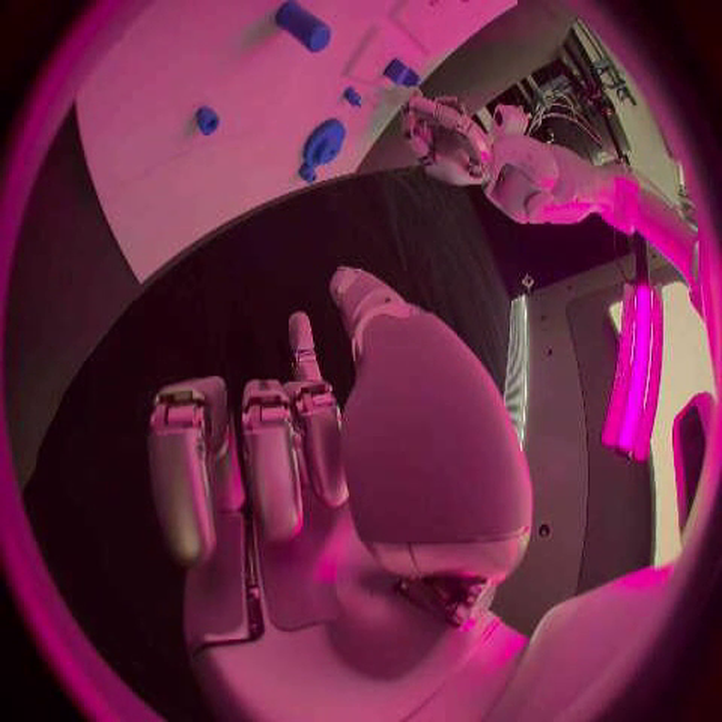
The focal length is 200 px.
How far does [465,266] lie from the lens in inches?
55.07

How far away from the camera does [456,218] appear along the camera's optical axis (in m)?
1.517

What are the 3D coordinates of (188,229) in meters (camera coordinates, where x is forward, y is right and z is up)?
(0.149, -0.173, 0.109)

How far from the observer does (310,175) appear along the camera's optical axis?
226 millimetres

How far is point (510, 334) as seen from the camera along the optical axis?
183.8 cm

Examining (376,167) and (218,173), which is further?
(376,167)

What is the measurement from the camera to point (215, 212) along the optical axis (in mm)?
167

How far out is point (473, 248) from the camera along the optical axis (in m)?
1.598

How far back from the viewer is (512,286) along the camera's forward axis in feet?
7.125

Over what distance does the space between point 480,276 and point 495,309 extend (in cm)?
33.0

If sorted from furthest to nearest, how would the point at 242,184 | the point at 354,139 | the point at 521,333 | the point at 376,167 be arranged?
the point at 521,333 > the point at 376,167 > the point at 354,139 > the point at 242,184

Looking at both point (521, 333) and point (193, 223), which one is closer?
point (193, 223)

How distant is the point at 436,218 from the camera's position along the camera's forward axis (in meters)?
1.272

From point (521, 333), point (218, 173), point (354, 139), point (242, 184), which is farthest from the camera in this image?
point (521, 333)

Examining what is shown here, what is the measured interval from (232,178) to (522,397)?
6.478 ft

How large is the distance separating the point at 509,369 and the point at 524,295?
121.3 cm

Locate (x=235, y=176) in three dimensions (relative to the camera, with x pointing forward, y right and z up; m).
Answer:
(0.149, -0.121, 0.148)

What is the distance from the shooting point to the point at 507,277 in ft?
7.073

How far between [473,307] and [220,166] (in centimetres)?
158.2

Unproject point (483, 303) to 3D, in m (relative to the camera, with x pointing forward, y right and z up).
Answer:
(1.499, 1.085, 0.394)

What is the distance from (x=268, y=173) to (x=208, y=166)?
8.7cm

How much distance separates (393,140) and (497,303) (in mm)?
1971
